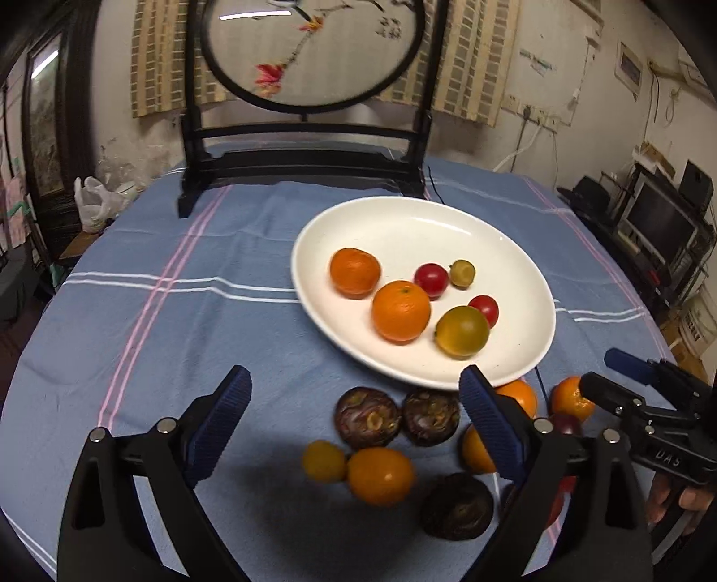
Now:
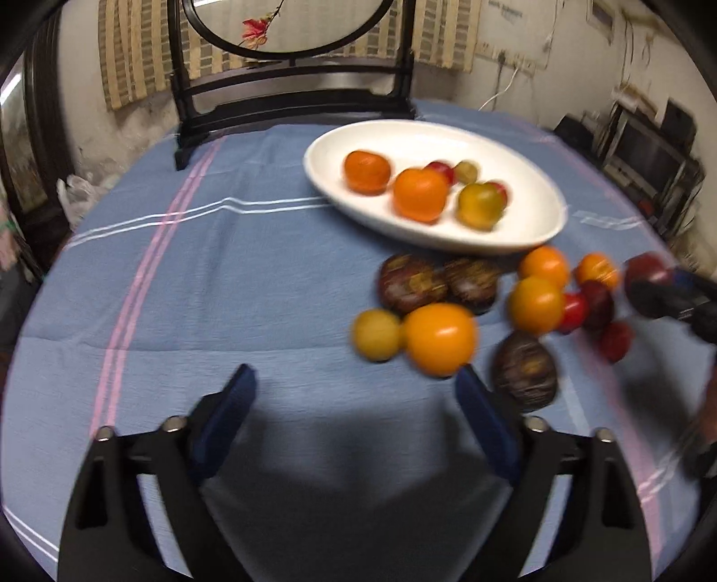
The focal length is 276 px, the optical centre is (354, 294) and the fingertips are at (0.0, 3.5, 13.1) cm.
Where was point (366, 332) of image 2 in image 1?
[314, 463]
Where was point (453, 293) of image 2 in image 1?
[409, 428]
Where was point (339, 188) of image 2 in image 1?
[323, 285]
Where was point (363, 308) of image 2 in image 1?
[319, 434]
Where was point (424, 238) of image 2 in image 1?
[391, 373]
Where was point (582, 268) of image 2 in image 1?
[559, 395]
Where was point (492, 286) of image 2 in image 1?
[449, 425]
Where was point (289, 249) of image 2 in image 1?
[266, 353]
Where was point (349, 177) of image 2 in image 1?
[334, 280]
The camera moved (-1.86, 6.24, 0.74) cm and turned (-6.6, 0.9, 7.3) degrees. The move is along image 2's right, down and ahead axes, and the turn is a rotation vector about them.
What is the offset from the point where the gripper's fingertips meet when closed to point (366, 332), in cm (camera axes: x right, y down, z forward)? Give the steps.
Match in image 1: (314, 463)
Lens distortion: too large to triangulate
Estimated depth: about 13.1 cm
Right of the camera = (x - centre x) * depth / focal length = (366 - 354) * 13.1 / 276 = 0.6 cm
Down from the camera = (y - centre y) * depth / focal length = (332 - 294) * 13.1 / 276 = 1.8 cm
From the fingertips = (right, down, depth) - fingertips = (0.6, 1.8, 13.1) - (0.0, 3.5, 13.1) = (0.6, -1.7, 0.0) cm
Is that point where the fingertips would close? maybe
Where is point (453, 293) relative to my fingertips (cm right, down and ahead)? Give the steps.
Match in image 1: (409, 428)
Lens distortion: too large to triangulate
Estimated depth: about 15.7 cm
Right of the camera: about 5.9 cm
Down from the camera: about -0.1 cm
From the fingertips = (right, down, depth) - fingertips = (5.9, -0.1, 15.7) - (0.0, 3.5, 13.1) = (5.9, -3.6, 2.6) cm
Is that point where the fingertips would close? no
